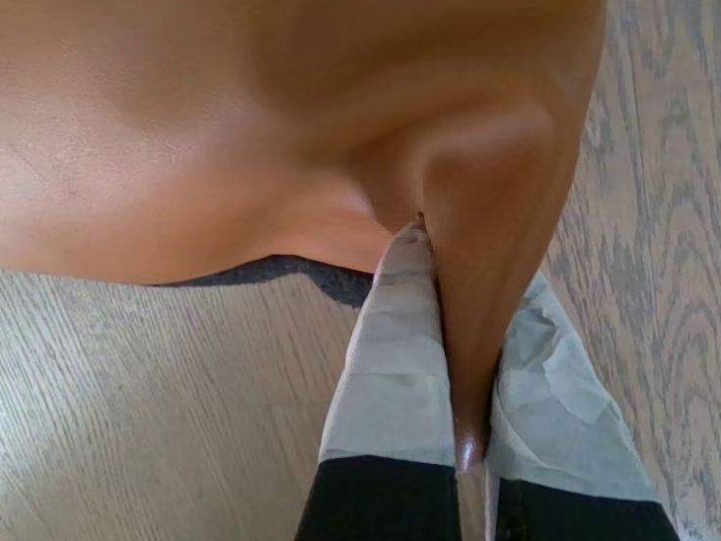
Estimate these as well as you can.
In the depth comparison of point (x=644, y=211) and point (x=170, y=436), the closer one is point (x=644, y=211).
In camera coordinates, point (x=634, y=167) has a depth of 30.0 centimetres.
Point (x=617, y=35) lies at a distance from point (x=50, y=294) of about 38.5 centimetres.
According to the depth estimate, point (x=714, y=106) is 28.0 centimetres from the camera.
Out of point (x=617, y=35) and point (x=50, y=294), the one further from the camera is point (x=50, y=294).
